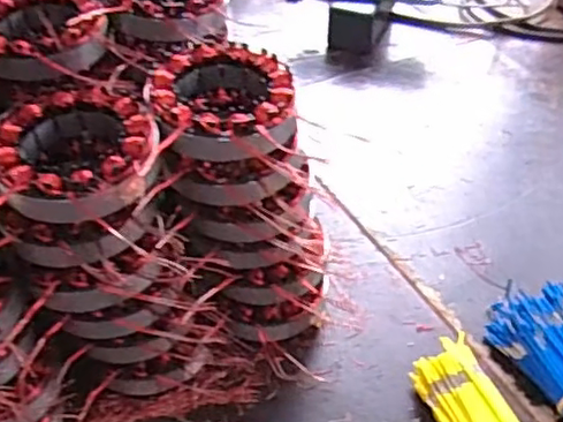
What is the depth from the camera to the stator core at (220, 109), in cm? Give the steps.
Edges: (145, 93), (295, 93)
Actual size parallel to the image plane ~ 8.9 cm
Apparent size = 295 - 145 = 150 px
Focal length ~ 720 px
Distance from the camera = focal length * actual size / apparent size = 720 * 8.9 / 150 = 42.7 cm
